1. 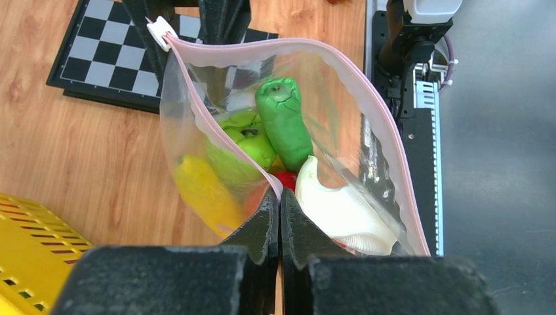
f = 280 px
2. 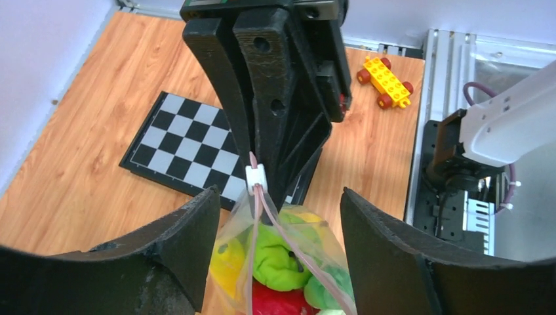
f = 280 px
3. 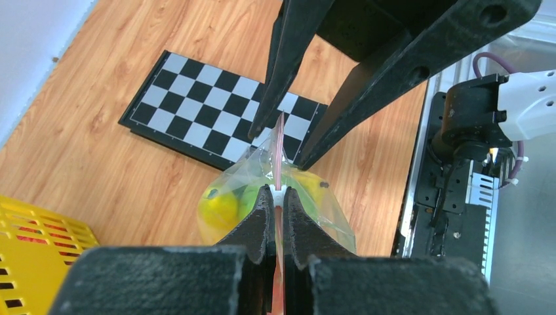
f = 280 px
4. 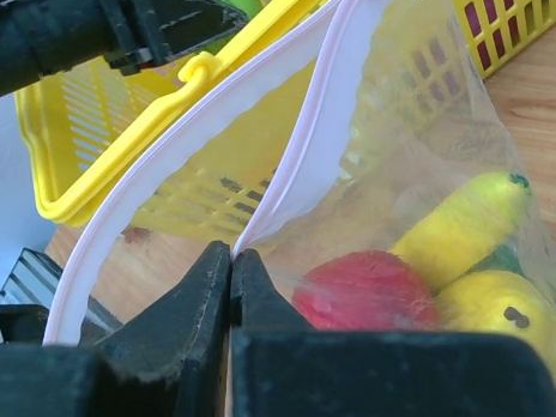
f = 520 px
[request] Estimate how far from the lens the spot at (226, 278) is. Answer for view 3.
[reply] 0.032 m
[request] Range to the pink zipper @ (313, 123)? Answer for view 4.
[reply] 0.146 m
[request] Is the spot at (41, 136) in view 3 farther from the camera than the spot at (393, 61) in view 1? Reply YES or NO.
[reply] YES
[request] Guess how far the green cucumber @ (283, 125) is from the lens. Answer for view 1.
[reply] 0.165 m
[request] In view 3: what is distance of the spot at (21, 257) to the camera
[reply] 0.283 m
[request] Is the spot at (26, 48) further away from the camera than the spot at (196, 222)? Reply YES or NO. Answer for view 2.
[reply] YES
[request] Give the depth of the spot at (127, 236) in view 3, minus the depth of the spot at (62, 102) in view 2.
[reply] -0.135 m
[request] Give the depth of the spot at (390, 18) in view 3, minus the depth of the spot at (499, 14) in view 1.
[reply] -0.393 m
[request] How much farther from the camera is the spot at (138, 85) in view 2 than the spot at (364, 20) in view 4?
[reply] 0.437 m
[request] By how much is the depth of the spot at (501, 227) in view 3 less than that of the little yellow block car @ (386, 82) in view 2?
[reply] 0.090 m
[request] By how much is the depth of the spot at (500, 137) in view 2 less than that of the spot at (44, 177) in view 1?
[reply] 0.132 m
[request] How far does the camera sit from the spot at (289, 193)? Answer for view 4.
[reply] 0.146 m
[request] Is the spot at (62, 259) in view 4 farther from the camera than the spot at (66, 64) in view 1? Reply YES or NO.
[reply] YES
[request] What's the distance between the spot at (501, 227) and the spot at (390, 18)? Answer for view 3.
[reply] 0.422 m
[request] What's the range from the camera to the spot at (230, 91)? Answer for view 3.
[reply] 0.476 m
